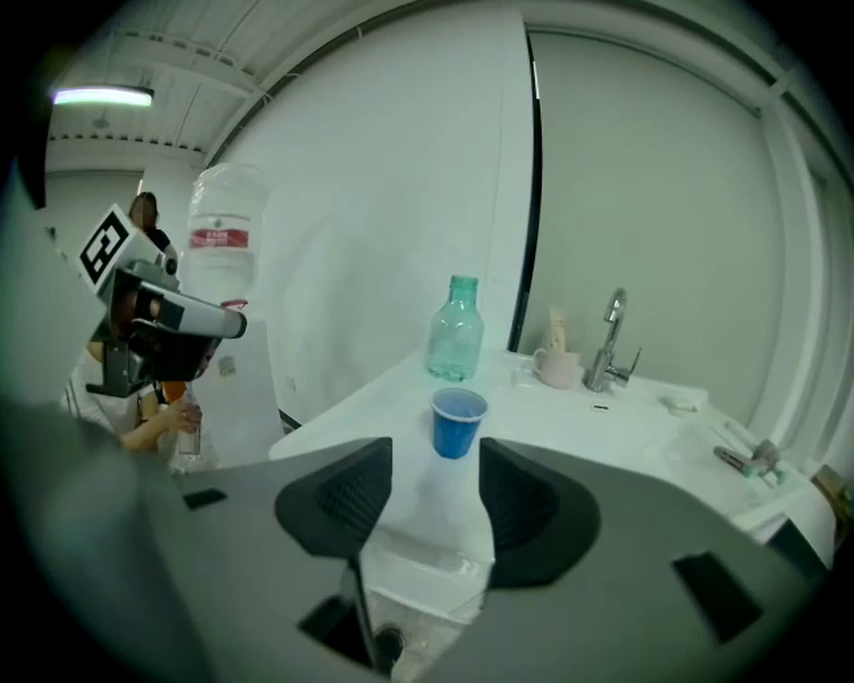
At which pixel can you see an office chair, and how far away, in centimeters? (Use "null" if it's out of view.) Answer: null
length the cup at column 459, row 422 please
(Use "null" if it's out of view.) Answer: close to 9.4cm
